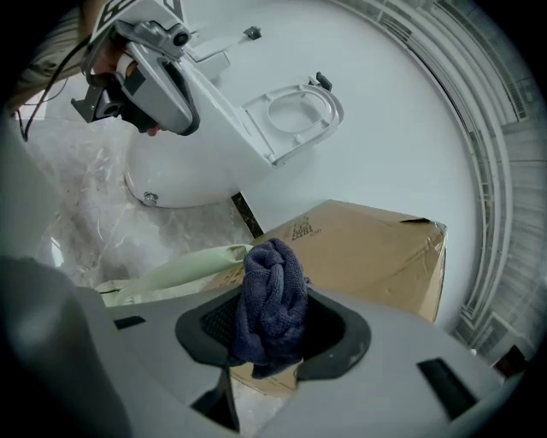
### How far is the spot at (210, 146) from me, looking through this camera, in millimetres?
around 295 millimetres

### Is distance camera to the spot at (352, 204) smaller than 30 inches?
yep

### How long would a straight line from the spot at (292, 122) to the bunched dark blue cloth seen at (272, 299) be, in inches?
around 31 inches

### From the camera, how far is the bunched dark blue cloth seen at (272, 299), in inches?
around 3 inches

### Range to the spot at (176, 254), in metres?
around 0.40 metres

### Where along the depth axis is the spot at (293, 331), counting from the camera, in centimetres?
around 7 centimetres

